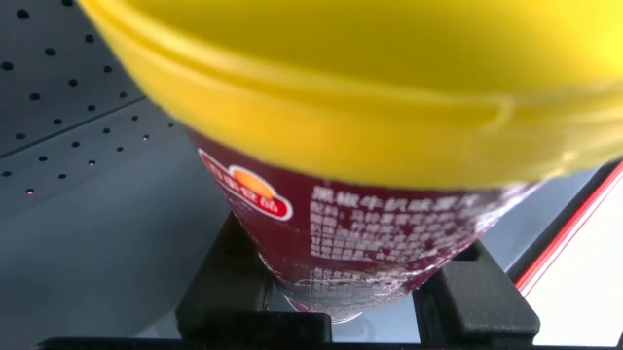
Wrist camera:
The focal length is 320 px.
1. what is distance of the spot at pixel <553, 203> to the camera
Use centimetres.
29.9 centimetres.
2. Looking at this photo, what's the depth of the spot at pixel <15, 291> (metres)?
0.233 metres.
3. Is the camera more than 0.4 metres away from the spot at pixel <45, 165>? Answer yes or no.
No.
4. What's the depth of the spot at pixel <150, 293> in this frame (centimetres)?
24.3 centimetres.
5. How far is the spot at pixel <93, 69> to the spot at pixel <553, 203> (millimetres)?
410 millimetres.
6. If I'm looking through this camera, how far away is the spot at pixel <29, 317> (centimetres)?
22.5 centimetres.
